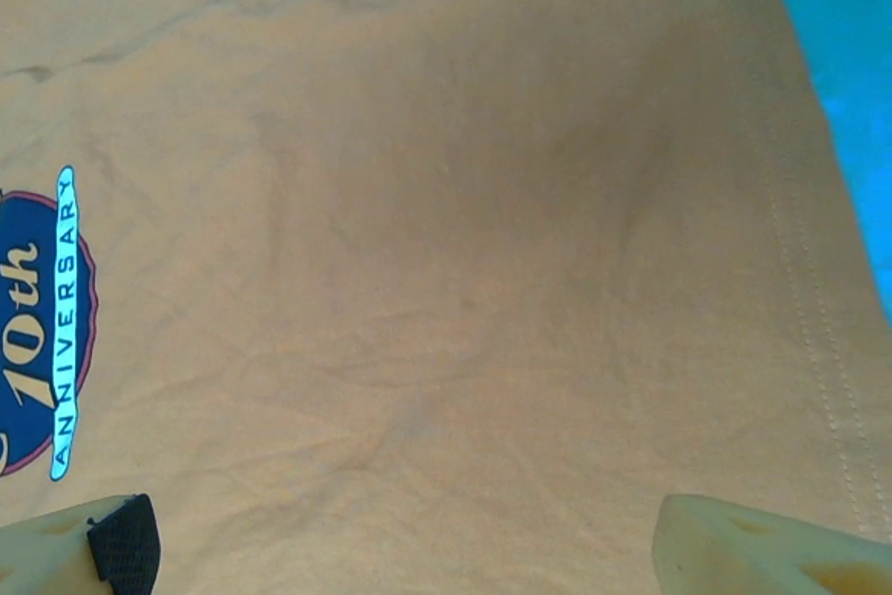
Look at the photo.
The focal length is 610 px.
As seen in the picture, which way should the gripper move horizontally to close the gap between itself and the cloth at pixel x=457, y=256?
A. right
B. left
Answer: A. right
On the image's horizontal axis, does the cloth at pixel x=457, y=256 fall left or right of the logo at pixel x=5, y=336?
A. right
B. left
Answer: A. right
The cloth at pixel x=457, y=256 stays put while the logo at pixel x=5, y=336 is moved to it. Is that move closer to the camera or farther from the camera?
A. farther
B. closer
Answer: B. closer
